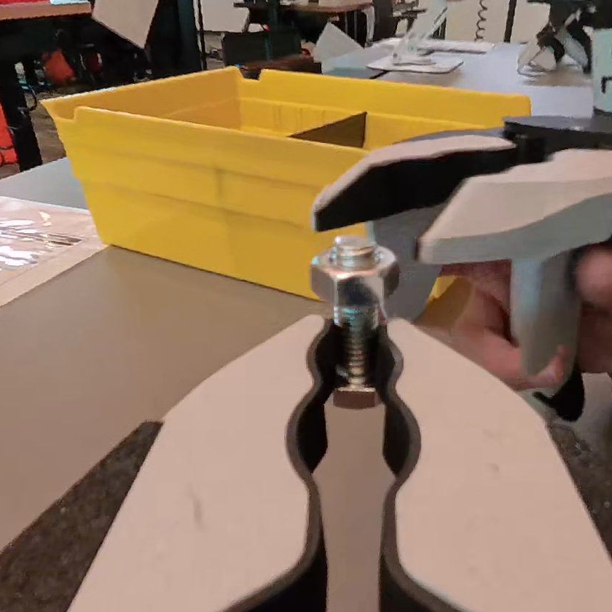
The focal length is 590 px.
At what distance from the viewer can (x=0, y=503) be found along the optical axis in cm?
24.0

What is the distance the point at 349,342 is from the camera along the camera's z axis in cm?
12.4

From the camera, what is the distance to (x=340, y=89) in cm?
53.4

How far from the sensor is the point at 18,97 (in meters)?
2.34

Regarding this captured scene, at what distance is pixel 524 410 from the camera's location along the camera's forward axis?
93 mm

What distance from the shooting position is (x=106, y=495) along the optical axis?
81 mm

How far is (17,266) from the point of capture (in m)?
0.45
